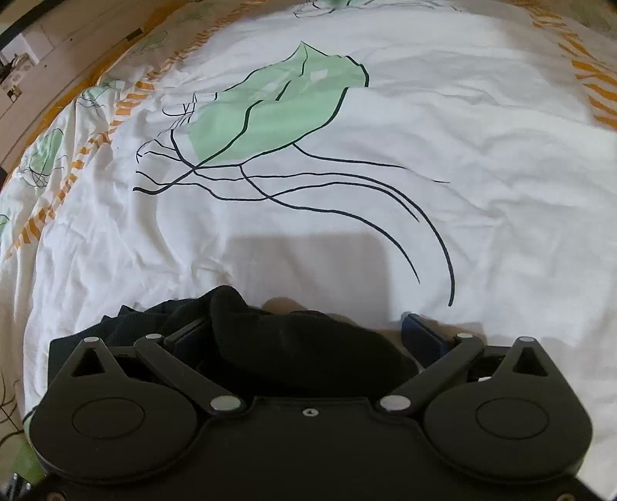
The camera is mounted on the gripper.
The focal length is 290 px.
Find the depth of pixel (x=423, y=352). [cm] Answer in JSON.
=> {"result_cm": 10.5}
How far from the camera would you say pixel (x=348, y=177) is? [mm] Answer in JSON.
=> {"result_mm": 201}
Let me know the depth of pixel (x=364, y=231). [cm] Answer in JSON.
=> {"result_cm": 17.5}
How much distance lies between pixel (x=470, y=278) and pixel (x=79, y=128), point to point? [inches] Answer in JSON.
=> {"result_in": 30.6}
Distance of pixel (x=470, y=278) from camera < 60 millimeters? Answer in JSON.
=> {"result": false}
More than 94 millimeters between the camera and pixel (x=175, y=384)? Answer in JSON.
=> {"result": false}
